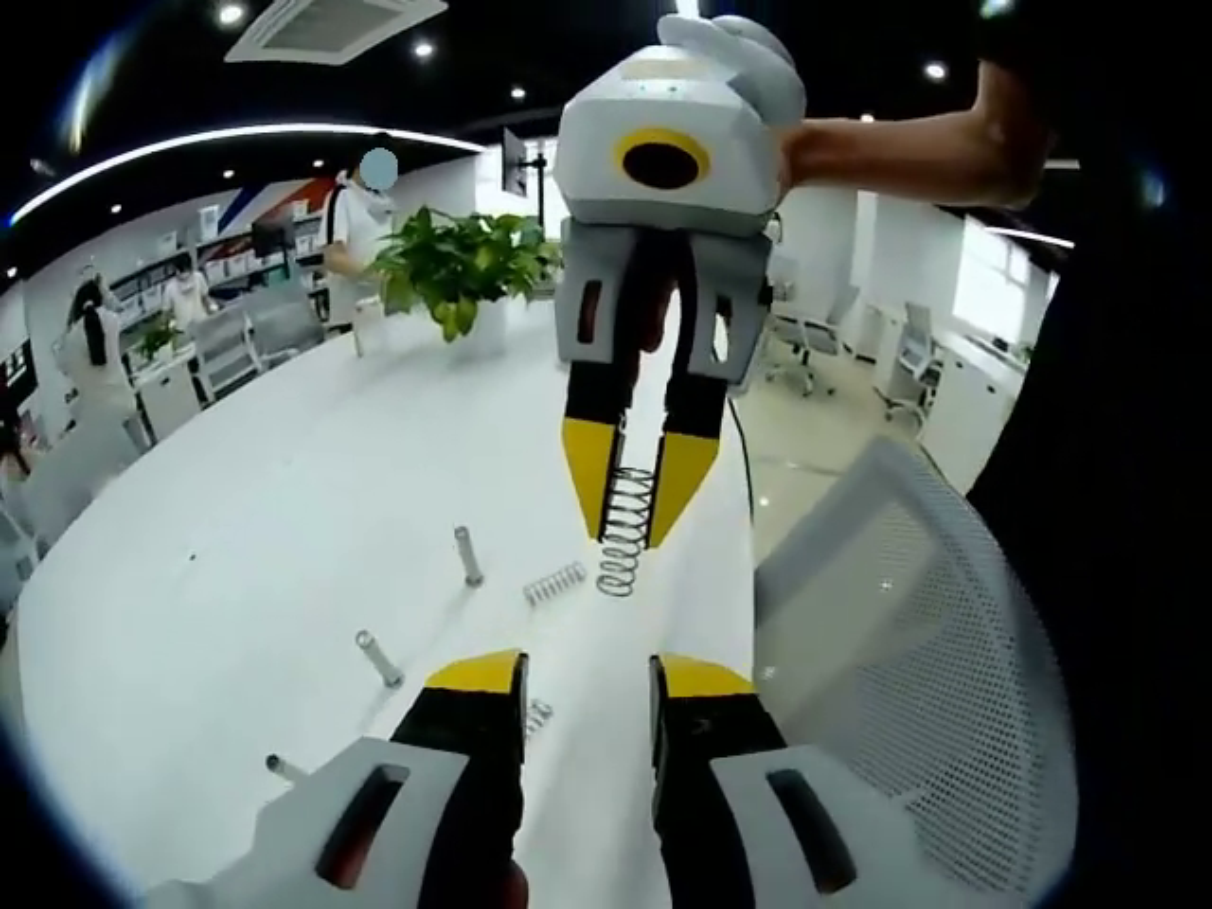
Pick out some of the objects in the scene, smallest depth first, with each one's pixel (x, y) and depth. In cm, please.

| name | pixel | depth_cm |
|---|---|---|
| metal cylinder | [391, 675] | 21.9 |
| metal cylinder | [472, 570] | 30.4 |
| green potted plant | [463, 271] | 62.8 |
| gray mesh chair | [283, 319] | 153.9 |
| gray mesh chair | [917, 353] | 219.1 |
| white cabinet | [892, 381] | 255.5 |
| white cabinet | [862, 330] | 359.4 |

